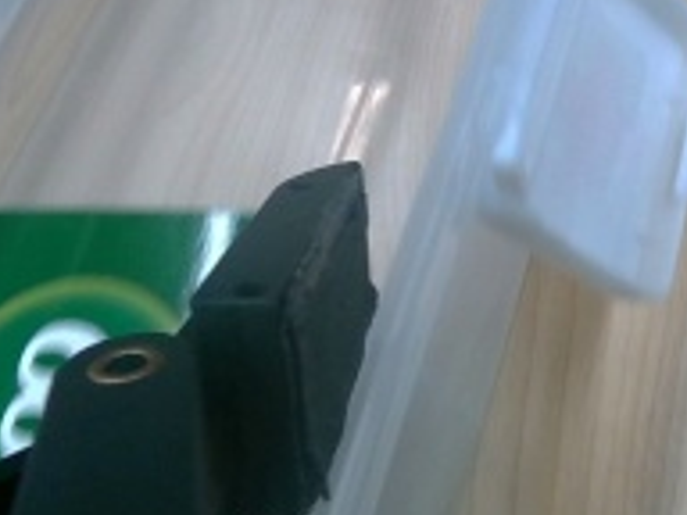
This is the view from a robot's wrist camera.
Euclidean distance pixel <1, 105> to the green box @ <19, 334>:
6.5 inches
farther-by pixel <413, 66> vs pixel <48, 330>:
3.8 inches
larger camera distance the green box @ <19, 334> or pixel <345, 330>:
The green box @ <19, 334>
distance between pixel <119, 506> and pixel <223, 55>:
9.1 inches
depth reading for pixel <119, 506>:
2.4 inches
